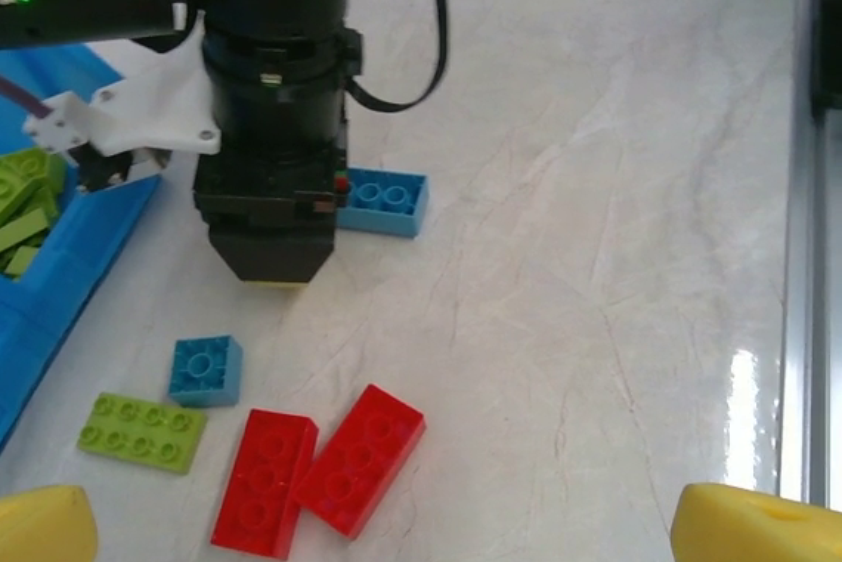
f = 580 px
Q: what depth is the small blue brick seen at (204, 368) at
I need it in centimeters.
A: ~31.0 centimeters
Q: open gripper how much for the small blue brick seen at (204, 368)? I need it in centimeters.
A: ~3.6 centimeters
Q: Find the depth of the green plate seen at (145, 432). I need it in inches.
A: ~11.9 inches
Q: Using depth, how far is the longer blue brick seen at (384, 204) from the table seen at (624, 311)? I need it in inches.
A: ~5.7 inches
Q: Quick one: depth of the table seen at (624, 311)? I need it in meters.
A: ~0.305 meters
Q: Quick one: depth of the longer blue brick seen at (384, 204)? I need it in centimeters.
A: ~34.0 centimeters
